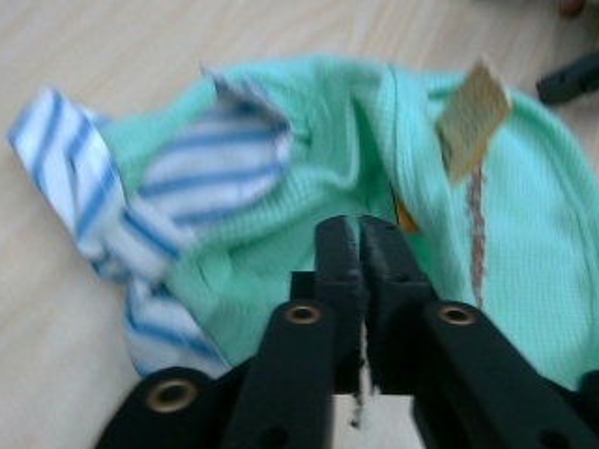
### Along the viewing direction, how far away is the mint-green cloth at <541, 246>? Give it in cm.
about 17.4 centimeters

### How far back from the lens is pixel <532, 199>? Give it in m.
about 0.185 meters

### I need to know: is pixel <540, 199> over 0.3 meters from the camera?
no

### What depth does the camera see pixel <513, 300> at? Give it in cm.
about 16.5 centimeters

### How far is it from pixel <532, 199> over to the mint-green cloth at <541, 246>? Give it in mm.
about 24 millimeters

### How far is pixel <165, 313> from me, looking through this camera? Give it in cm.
about 12.6 centimeters

